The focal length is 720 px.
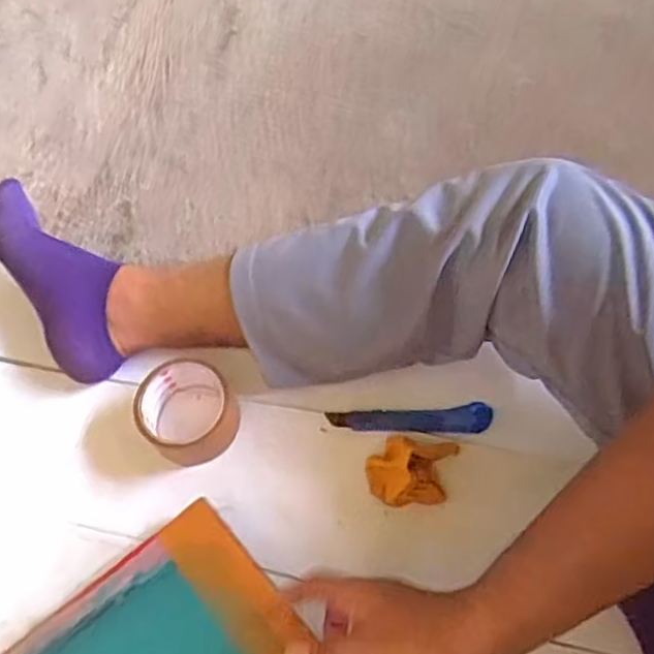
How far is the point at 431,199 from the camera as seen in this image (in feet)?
1.974

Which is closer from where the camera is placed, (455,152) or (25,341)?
(25,341)

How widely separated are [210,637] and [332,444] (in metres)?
0.199

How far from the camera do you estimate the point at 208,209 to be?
0.839 meters

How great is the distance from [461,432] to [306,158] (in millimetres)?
395

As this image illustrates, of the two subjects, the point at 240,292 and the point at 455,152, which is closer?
the point at 240,292

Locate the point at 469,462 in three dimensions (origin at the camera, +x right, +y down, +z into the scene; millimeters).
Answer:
(126, 119, 654)

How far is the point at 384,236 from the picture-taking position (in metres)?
0.602

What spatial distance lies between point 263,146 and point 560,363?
47.6 cm

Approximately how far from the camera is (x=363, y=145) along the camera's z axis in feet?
2.908

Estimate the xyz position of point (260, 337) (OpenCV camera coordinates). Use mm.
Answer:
(-62, 9, 674)

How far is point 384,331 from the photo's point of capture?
641 millimetres

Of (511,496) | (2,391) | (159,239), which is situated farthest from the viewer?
(159,239)

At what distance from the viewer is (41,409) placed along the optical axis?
27.86 inches

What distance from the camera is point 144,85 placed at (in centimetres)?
99.0

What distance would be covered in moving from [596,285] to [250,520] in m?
0.354

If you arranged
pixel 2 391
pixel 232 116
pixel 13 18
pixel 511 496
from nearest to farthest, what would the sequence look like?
1. pixel 511 496
2. pixel 2 391
3. pixel 232 116
4. pixel 13 18

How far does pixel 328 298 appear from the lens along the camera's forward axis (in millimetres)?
630

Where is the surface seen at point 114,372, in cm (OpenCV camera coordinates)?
(-21.0, 4.4, 70.1)

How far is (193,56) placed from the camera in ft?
3.289

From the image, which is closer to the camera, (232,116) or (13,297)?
(13,297)

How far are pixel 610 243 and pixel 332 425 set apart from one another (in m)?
0.296

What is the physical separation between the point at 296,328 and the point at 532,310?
20.7cm
